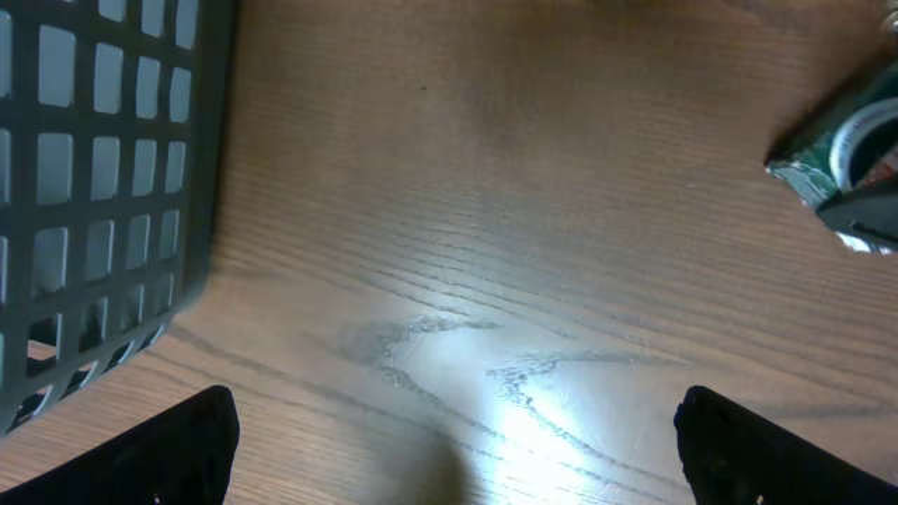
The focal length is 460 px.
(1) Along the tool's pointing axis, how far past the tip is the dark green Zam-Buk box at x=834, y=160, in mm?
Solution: 133 mm
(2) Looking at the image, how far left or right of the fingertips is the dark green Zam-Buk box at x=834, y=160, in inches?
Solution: 6.9 in to the right
